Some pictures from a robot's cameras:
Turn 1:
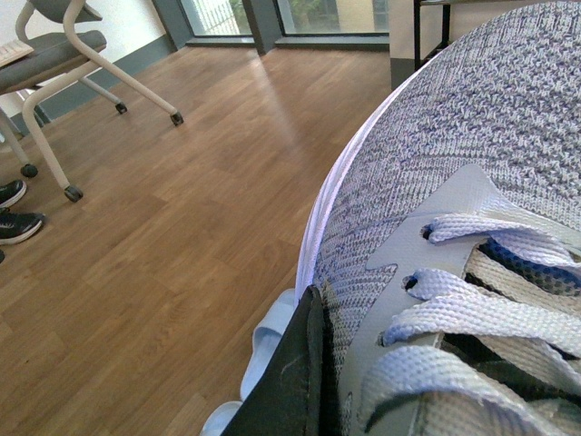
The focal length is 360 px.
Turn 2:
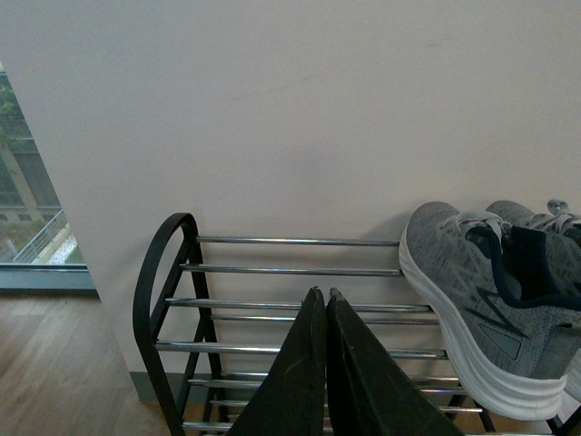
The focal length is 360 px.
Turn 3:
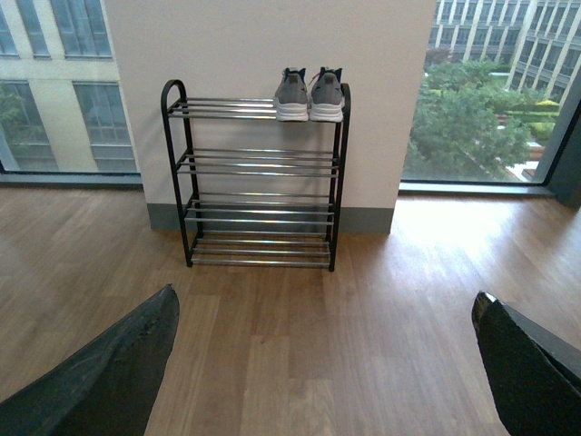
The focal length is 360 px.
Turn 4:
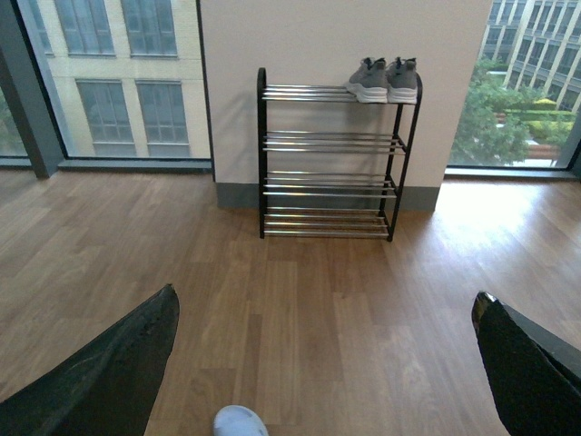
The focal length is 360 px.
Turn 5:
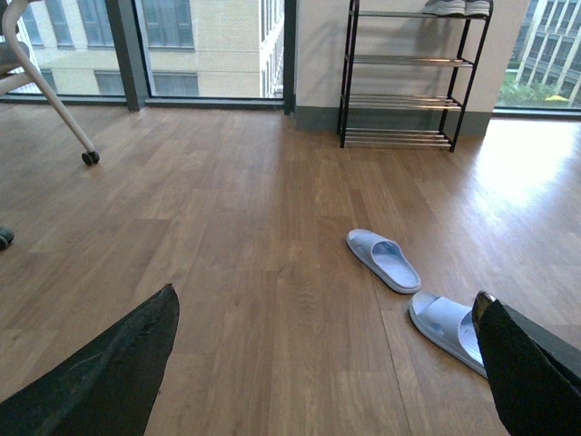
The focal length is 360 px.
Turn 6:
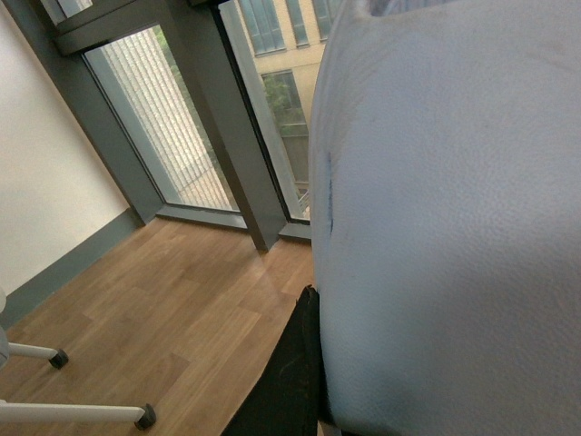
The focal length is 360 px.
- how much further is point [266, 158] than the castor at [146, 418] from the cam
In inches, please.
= 11.5
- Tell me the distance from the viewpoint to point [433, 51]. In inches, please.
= 2.7
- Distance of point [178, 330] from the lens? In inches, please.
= 41.6
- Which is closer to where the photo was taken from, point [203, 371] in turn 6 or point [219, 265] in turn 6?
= point [203, 371] in turn 6
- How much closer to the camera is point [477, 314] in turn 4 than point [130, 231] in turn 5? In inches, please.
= 35.4
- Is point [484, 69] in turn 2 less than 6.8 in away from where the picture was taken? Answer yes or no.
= no
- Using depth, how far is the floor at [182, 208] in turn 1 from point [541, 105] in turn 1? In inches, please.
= 43.5
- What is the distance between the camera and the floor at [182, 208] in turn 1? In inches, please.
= 44.5
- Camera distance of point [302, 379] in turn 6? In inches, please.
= 2.5
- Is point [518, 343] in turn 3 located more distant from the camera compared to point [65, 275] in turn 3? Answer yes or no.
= no
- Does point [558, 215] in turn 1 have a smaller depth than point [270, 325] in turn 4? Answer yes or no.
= yes
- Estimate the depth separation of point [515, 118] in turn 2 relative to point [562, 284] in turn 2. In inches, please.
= 5.3
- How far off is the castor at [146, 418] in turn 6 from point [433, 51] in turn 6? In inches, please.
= 37.3
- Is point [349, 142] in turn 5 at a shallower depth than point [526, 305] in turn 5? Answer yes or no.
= no
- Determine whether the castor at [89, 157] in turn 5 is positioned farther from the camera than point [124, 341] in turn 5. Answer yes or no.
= yes
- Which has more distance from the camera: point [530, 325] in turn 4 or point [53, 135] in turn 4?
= point [53, 135] in turn 4
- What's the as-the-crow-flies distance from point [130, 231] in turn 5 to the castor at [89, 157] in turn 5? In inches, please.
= 19.4
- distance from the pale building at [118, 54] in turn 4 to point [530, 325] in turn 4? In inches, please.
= 72.6
